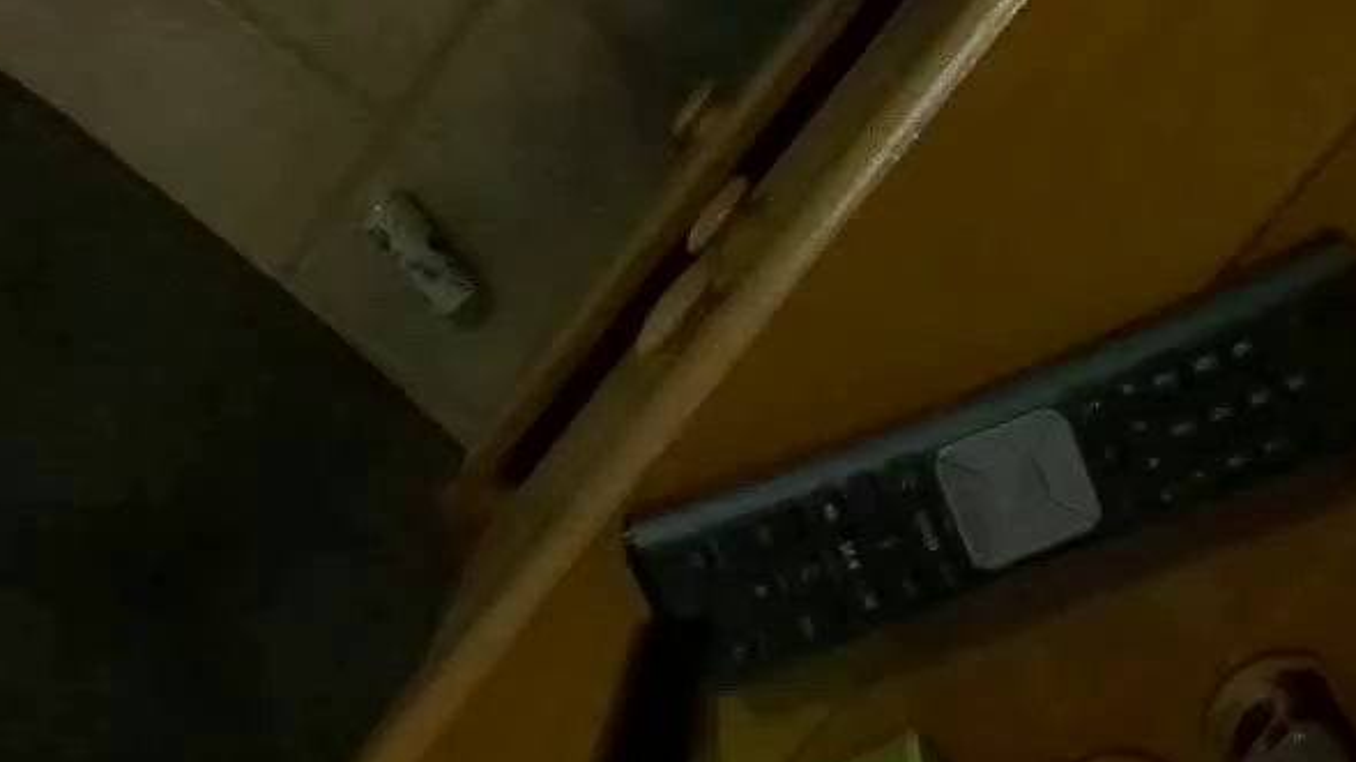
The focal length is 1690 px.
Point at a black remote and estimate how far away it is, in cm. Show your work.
Position in the image: (1011, 479)
Endpoints: (992, 390), (1058, 552)
Span in the image = sqrt((1058 - 992)^2 + (552 - 390)^2) = 175 px
Physical span: about 4.3 cm
Depth = focal length * physical span / span in the image = 1690 * 4.3 / 175 = 41.5 cm
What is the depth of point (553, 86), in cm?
127.3
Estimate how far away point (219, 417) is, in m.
1.35
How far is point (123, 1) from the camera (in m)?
1.24
